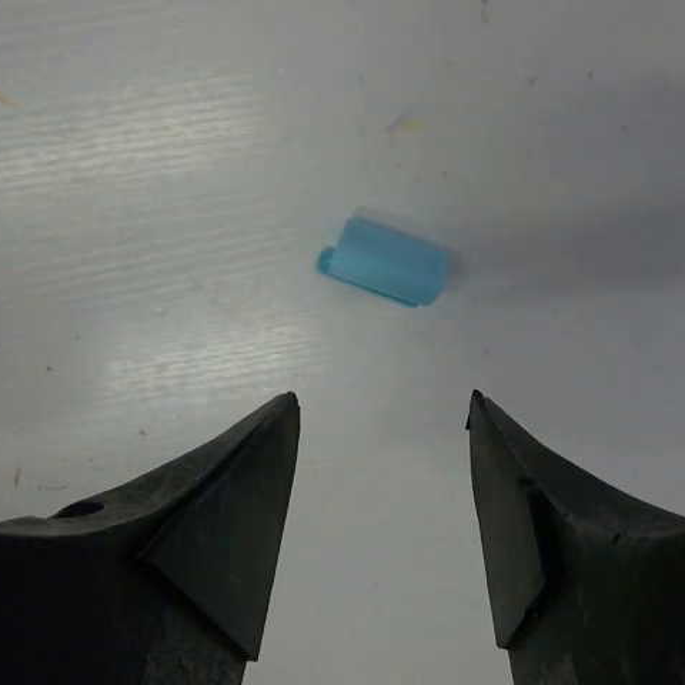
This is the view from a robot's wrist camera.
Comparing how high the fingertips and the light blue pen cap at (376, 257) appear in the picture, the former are lower.
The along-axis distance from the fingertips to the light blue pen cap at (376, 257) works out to 6.4 centimetres.
